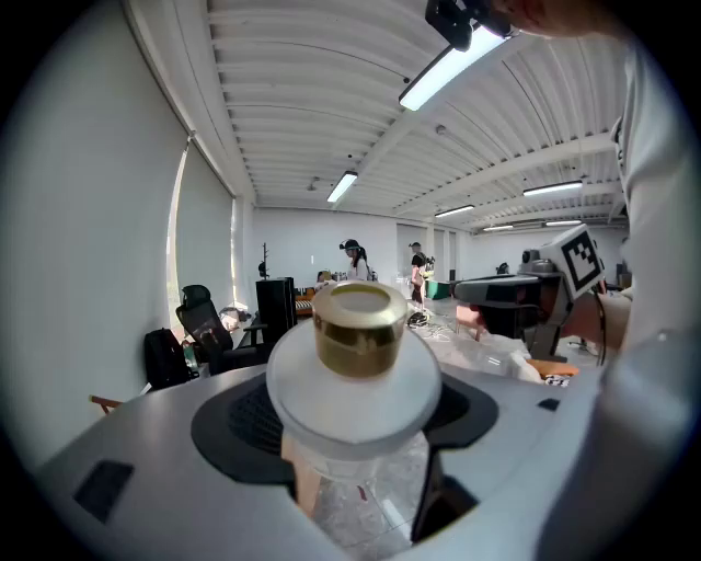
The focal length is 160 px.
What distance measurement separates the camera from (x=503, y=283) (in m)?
0.157

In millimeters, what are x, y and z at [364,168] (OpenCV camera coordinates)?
(214, -1884, 2428)

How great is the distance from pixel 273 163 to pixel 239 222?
1.280 meters

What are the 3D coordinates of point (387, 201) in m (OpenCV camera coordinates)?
(1.017, -2.286, 4.363)

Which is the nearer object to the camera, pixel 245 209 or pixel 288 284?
pixel 288 284

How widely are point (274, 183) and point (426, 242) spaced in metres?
5.311

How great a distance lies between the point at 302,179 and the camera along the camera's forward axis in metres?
2.995

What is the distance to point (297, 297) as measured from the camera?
4.164 meters

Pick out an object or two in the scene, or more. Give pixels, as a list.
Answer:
- gold cap [358, 330]

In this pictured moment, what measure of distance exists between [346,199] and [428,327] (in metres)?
3.814

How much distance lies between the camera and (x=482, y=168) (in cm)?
220.1

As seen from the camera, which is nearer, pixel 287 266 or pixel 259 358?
pixel 259 358

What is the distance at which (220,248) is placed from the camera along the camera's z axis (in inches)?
86.43

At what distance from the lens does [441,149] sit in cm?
195.5

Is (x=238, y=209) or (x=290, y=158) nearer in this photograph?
(x=290, y=158)

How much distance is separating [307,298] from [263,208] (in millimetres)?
2615

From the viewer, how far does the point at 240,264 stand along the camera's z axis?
2824 millimetres

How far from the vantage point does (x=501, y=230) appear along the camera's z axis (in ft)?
17.003
